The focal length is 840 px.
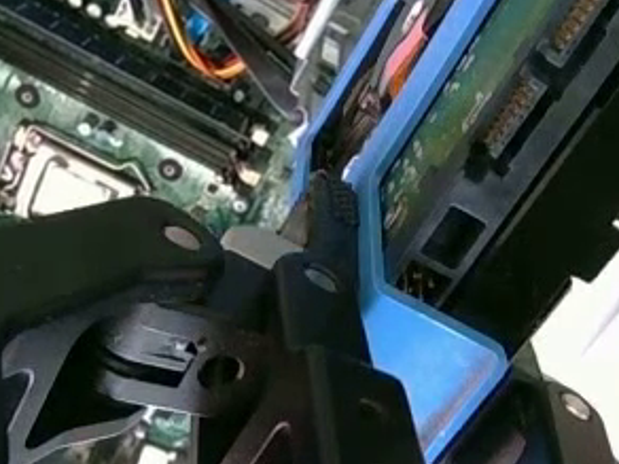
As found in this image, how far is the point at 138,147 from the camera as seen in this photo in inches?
16.73

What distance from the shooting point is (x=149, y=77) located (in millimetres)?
401

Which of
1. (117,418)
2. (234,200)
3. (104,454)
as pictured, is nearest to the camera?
(117,418)

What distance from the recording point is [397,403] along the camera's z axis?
0.093m

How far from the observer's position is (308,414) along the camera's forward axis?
0.287 ft

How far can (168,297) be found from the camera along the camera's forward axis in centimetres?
10.7

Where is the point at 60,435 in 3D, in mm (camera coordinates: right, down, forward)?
(-31, 25, 102)

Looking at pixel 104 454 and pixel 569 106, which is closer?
pixel 569 106

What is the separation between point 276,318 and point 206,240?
0.016 m

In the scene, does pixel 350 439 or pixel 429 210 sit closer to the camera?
pixel 350 439

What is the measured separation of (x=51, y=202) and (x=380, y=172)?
0.314m

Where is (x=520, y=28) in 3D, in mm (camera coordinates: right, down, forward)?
(31, -30, 126)

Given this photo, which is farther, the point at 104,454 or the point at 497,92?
the point at 104,454

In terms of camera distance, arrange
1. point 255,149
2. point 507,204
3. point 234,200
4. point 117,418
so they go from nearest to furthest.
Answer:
1. point 117,418
2. point 507,204
3. point 255,149
4. point 234,200

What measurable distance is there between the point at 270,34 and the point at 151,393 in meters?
0.259

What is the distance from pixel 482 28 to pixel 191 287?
0.218 ft

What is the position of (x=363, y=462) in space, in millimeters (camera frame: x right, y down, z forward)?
(5, 23, 82)

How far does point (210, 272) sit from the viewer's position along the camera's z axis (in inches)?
4.42

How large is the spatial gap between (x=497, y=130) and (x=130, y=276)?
60 mm

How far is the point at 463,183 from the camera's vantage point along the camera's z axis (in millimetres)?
130

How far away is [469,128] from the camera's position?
13.0 centimetres

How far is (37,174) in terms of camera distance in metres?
0.428

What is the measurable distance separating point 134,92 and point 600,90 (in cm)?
31.8
